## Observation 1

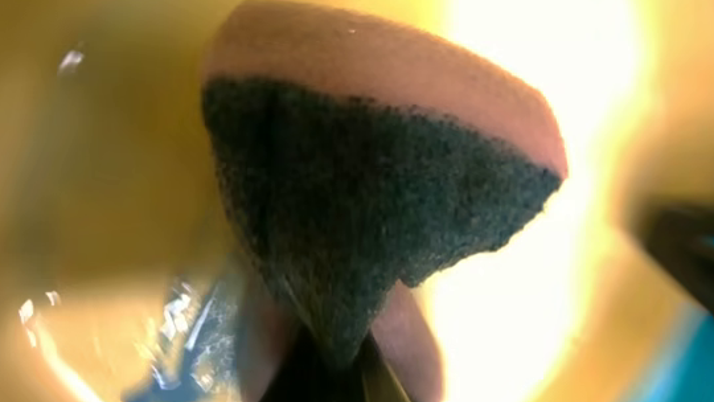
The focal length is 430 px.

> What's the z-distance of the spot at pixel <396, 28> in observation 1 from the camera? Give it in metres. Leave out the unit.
0.084
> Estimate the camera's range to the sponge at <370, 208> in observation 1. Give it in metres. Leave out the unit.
0.084
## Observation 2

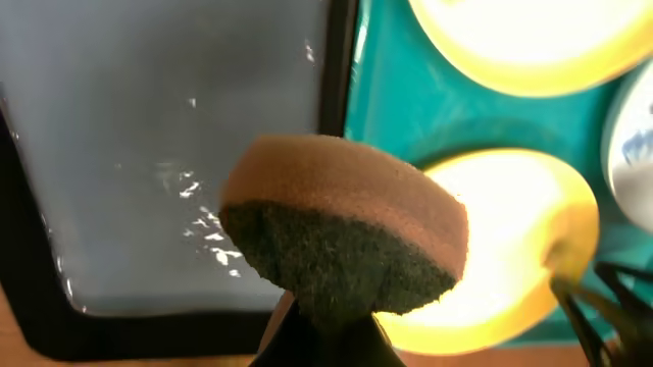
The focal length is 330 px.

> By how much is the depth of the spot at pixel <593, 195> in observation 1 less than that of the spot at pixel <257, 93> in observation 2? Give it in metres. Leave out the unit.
0.070
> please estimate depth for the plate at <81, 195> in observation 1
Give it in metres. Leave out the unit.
0.084
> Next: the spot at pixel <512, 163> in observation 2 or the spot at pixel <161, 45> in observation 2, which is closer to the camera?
spot at pixel <161, 45> in observation 2
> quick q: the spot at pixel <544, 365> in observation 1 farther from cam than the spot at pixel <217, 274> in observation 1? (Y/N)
Y
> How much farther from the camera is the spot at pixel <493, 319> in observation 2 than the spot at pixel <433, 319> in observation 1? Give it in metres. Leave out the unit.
0.175
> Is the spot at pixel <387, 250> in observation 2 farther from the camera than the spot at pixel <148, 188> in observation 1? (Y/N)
N
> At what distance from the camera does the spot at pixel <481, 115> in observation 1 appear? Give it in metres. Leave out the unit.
0.093
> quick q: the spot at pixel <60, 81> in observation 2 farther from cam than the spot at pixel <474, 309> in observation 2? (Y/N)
N
